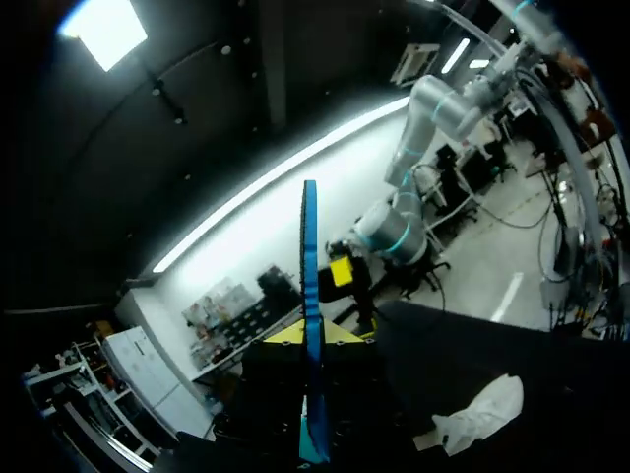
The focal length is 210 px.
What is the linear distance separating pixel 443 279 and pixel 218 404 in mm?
3515

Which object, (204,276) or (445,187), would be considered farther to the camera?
(204,276)

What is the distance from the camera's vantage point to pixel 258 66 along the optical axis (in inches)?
61.99

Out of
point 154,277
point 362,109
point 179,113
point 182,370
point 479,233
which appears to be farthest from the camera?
point 362,109

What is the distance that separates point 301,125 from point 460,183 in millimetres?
3110

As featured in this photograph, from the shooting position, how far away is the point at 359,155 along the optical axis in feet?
11.55

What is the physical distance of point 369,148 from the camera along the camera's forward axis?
3555 millimetres

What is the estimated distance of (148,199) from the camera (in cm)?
235.9

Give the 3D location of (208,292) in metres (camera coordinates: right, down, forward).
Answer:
(-1.753, 0.825, 3.020)

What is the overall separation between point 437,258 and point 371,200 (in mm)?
1470

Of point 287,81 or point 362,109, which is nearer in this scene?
point 287,81

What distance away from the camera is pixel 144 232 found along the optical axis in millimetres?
2671

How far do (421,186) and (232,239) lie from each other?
345.5 cm

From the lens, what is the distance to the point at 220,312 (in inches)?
116.35

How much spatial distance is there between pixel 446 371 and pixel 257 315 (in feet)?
8.78

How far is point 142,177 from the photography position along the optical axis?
6.466 ft

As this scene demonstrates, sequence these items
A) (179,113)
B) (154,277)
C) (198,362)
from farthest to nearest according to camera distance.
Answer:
(154,277) > (198,362) > (179,113)

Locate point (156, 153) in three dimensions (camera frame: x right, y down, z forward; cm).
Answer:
(-201.3, -111.9, 187.8)

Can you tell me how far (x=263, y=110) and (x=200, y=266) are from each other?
2.64 meters

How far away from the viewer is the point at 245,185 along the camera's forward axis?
2806 mm

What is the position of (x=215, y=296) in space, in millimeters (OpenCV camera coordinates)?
(-1617, 877, 3006)

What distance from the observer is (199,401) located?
2.08m

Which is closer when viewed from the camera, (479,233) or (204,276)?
(479,233)
